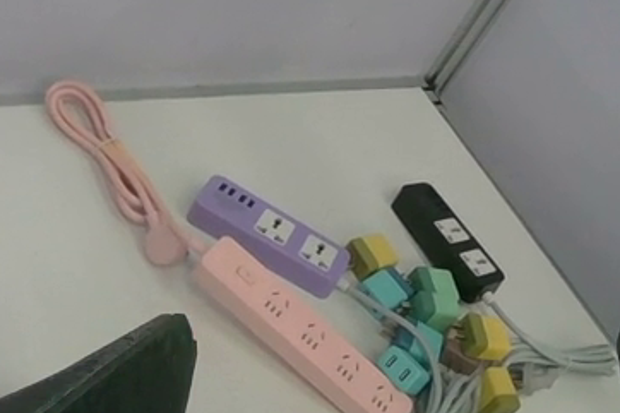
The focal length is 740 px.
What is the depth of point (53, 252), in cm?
62.2
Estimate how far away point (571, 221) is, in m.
1.031
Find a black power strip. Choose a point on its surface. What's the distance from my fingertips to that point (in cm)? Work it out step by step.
Where the fingertips would meet: pixel (404, 318), depth ≈ 14.9 cm
Black power strip: pixel (454, 252), depth ≈ 82.0 cm
Forward = object depth − fingertip depth = 82.0 − 14.9 = 67.1 cm
Right of the fingertips ≈ 4.6 cm
Down from the fingertips ≈ 1.1 cm
Straight-line distance = √(forward² + right² + down²) = √(67.1² + 4.6² + 1.1²) = 67.3 cm
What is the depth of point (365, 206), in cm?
85.7
